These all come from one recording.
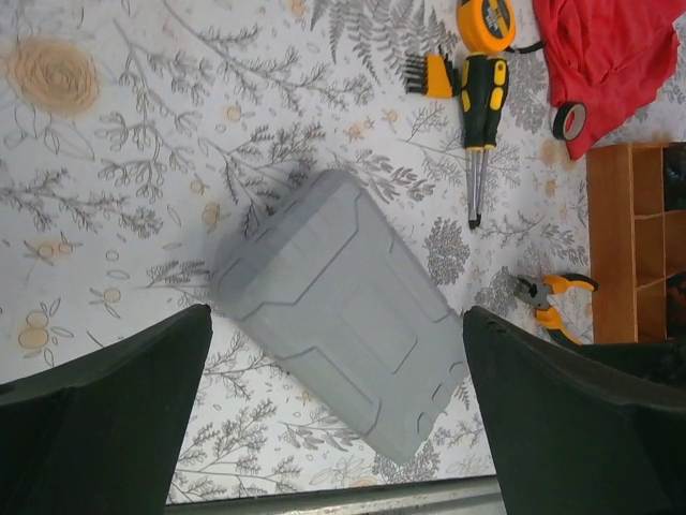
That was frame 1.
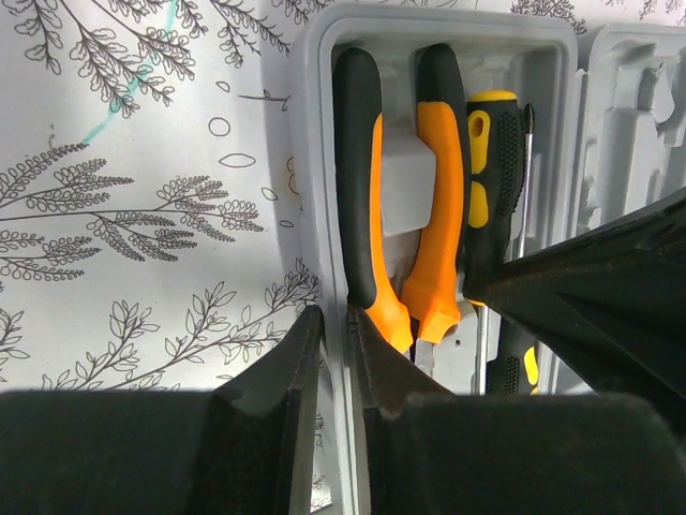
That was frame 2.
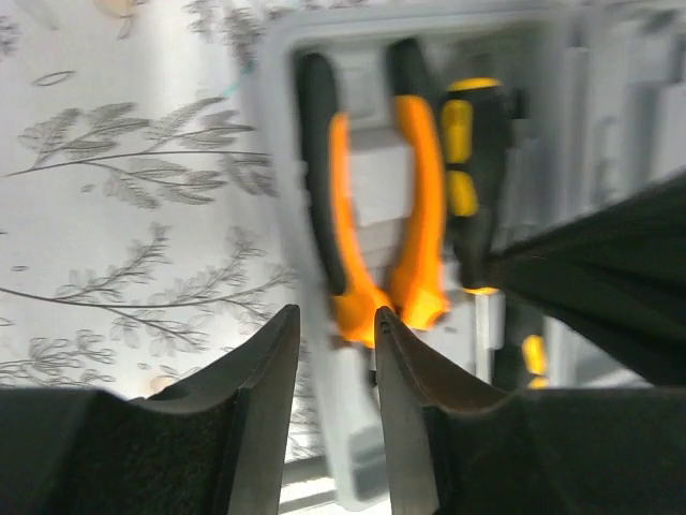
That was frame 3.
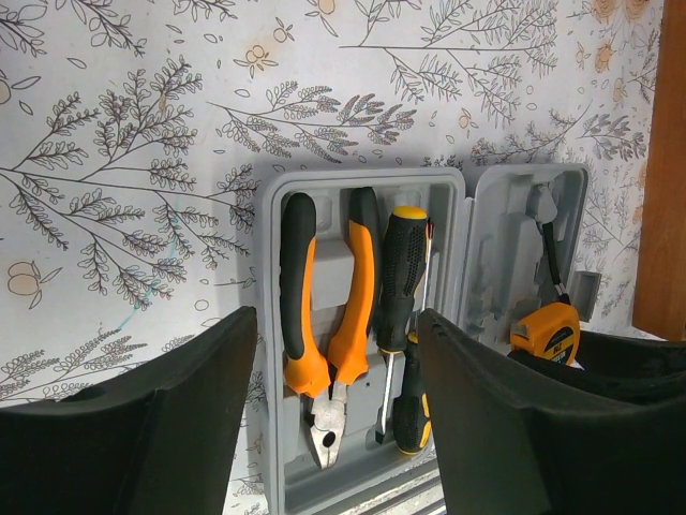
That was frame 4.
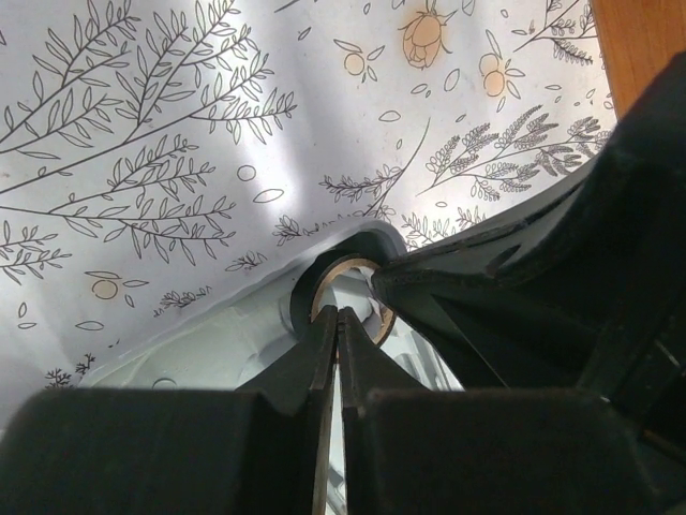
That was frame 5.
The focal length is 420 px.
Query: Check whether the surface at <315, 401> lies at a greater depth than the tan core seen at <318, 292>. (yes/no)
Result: No.
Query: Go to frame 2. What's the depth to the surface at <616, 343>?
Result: 12.0 centimetres, roughly.
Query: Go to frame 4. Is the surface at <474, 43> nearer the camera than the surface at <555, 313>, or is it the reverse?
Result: The closer one is the surface at <474, 43>.
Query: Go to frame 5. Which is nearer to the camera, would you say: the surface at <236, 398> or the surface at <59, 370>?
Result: That would be the surface at <236, 398>.
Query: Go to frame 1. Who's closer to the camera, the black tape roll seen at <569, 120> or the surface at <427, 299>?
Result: The surface at <427, 299>, I think.
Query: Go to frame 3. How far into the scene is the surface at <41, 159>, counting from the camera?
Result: The surface at <41, 159> sits about 12.9 centimetres away.
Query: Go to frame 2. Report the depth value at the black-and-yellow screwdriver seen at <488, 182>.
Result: The depth is 15.8 centimetres.
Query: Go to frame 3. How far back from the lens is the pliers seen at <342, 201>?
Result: The camera is 14.9 centimetres from the pliers seen at <342, 201>.
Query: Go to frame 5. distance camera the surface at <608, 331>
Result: It's roughly 6.0 centimetres from the lens.
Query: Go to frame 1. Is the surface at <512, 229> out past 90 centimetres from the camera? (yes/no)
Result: No.
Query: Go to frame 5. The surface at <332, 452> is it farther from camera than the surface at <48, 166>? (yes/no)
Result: Yes.
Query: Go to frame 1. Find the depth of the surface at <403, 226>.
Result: 35.4 centimetres.
